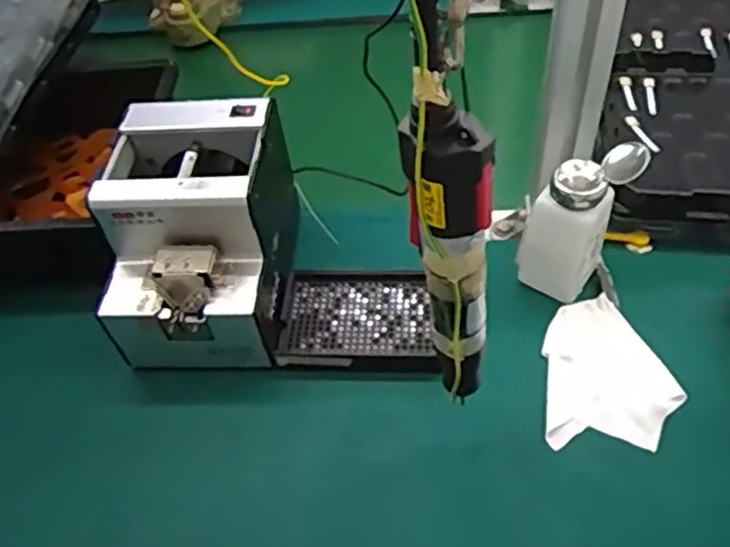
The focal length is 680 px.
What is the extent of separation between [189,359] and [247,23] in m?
0.642

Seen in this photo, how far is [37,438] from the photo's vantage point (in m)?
0.592

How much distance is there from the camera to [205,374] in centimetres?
57.3

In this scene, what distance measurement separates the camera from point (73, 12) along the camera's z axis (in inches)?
34.87

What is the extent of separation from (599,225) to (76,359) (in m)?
0.465

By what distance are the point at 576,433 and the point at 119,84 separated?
2.205 feet

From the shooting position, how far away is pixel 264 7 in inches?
41.04

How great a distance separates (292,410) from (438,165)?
0.300 meters

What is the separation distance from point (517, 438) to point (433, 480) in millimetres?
71

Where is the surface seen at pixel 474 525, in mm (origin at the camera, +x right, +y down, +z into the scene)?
(76, 174, 469)

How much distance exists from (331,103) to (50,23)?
1.268 ft

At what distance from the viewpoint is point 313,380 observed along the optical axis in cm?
55.5

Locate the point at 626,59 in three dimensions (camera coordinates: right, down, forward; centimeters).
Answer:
(28.5, -23.4, 74.3)

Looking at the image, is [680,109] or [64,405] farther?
[680,109]

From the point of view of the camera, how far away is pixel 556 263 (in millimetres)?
547

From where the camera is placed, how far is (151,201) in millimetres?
513

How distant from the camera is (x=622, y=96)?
0.725m

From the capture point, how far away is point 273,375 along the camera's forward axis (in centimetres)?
56.3

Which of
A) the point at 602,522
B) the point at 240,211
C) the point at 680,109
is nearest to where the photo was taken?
the point at 602,522

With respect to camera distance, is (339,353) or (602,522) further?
(339,353)

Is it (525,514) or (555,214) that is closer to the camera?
(525,514)

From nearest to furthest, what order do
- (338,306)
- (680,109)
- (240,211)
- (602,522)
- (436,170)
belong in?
(436,170) → (602,522) → (240,211) → (338,306) → (680,109)

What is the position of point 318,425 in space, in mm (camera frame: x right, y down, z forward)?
(-37, 119, 531)
